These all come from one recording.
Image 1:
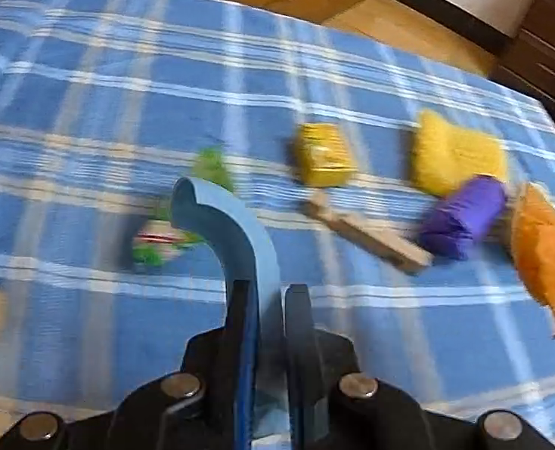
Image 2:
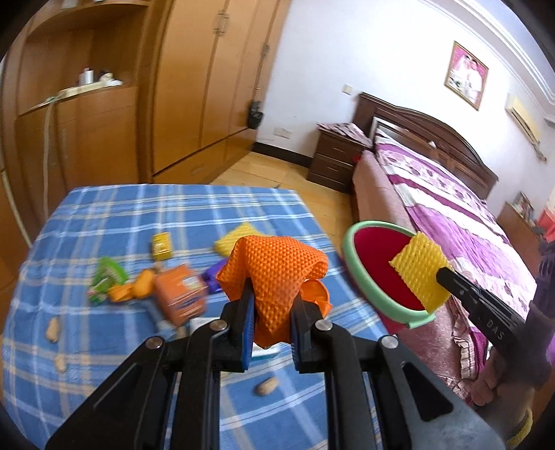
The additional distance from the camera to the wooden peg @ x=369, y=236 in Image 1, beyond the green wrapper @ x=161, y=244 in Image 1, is 49 mm.
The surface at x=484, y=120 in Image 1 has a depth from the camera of 394 mm.
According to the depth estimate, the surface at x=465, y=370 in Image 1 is 220 mm from the camera.
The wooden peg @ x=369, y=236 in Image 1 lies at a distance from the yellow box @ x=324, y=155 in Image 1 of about 56 mm.
